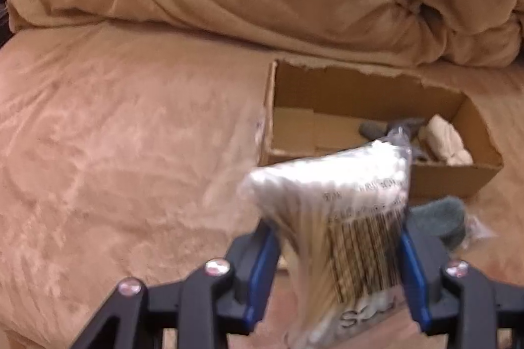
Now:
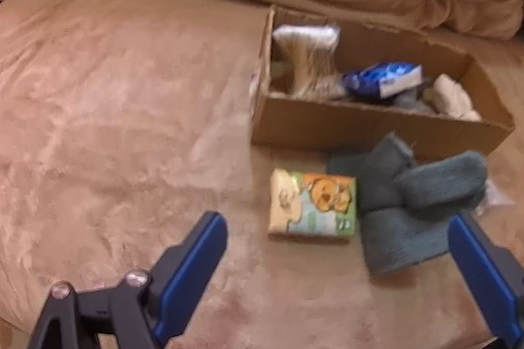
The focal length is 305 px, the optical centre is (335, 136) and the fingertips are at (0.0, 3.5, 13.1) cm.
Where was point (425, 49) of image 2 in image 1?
[420, 92]
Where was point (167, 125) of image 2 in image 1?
[181, 171]
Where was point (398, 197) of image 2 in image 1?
[388, 236]
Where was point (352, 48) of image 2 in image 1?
[350, 95]
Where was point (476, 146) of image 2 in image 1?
[461, 188]
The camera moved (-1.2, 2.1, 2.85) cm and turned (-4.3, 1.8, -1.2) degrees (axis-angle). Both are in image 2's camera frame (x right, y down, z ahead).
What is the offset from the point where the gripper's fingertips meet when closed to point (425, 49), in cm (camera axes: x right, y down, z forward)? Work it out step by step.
Match in image 1: (420, 92)
Lens distortion: too large to triangulate
Depth ~ 33.5 cm
Right of the camera ~ 10.5 cm
Down from the camera ~ -10.1 cm
Offset = (right, down, depth) - fingertips = (10.5, -10.1, 33.5) - (0.0, 3.5, 13.1) = (10.5, -13.6, 20.4) cm
Would closing now pinch that exact spot? no
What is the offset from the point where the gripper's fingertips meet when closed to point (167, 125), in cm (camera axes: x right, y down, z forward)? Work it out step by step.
Match in image 1: (181, 171)
Lens distortion: too large to triangulate
Depth ~ 24.3 cm
Right of the camera ~ -14.9 cm
Down from the camera ~ -0.9 cm
Offset = (right, down, depth) - fingertips = (-14.9, -0.9, 24.3) - (0.0, 3.5, 13.1) = (-14.9, -4.4, 11.2) cm
Would closing now pinch that exact spot? no
